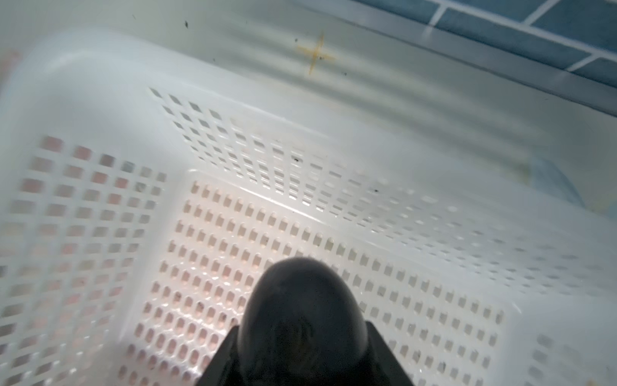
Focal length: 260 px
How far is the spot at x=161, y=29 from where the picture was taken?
219 mm

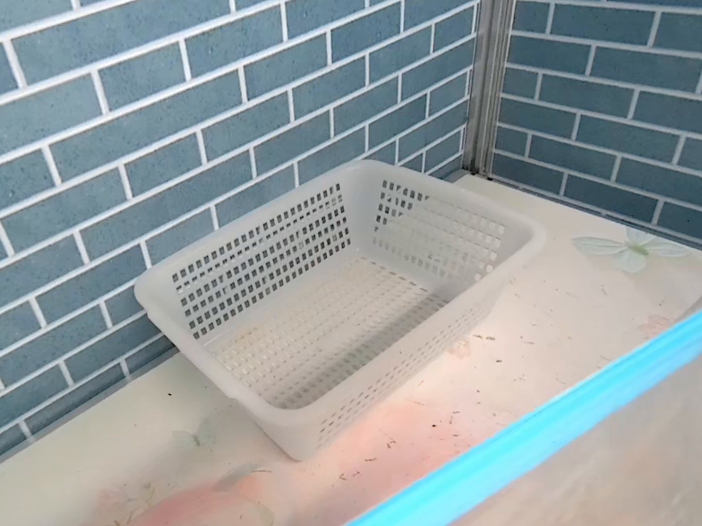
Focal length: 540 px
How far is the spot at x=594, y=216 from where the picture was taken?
790 mm

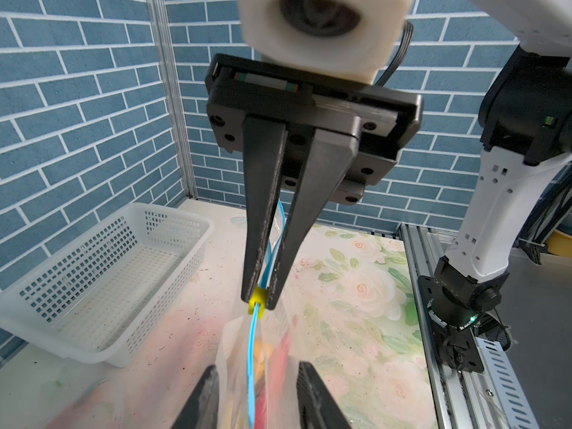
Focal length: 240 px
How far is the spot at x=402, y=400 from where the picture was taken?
387 mm

